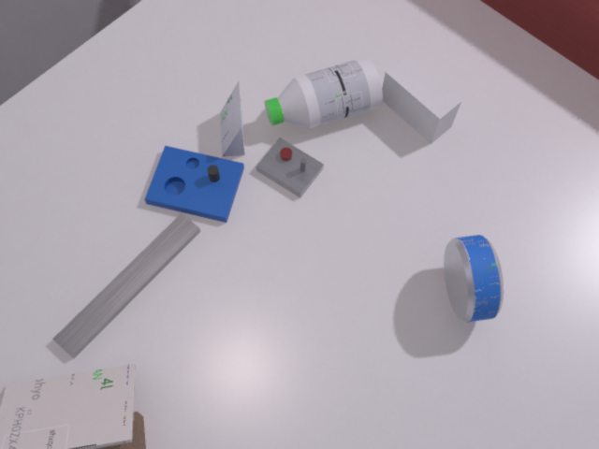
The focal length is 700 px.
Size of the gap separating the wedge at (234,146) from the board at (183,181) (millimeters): 8 mm
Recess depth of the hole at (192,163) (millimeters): 6 mm
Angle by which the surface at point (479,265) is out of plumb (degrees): 87°
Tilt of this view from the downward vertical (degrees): 25°
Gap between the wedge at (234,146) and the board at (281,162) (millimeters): 23 mm
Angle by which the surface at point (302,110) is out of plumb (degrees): 31°
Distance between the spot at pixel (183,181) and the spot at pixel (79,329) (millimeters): 195 mm
